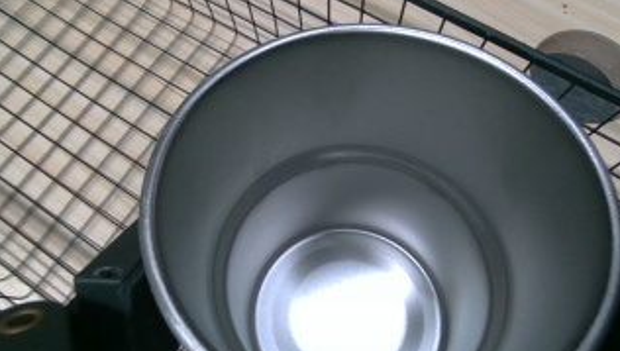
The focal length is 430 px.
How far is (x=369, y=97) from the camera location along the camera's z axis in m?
0.091

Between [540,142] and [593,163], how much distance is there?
0.034ft

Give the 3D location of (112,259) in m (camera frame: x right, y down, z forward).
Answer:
(-0.033, 0.014, 0.070)

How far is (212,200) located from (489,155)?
0.191ft

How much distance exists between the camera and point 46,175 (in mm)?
188

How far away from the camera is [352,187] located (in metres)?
0.113

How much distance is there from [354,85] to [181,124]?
0.119 ft

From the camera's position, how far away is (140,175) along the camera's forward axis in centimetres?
18.6

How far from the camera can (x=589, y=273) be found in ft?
0.225

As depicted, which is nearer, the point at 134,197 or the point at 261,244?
the point at 261,244

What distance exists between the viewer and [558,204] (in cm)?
7.8

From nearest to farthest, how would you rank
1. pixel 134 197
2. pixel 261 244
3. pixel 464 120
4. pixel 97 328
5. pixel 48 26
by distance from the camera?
pixel 97 328, pixel 464 120, pixel 261 244, pixel 134 197, pixel 48 26

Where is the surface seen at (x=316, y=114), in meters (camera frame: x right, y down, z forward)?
(0.002, -0.013, 0.094)

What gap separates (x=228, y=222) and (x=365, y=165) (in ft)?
0.120

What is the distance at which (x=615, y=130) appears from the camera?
183mm

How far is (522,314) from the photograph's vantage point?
81 millimetres

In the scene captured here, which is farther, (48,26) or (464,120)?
(48,26)

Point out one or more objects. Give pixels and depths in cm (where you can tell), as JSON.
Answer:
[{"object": "basket mesh", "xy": [50, 100]}, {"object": "cup", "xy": [373, 248], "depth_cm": 12.4}, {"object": "round brown disc", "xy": [595, 63], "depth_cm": 19.5}]
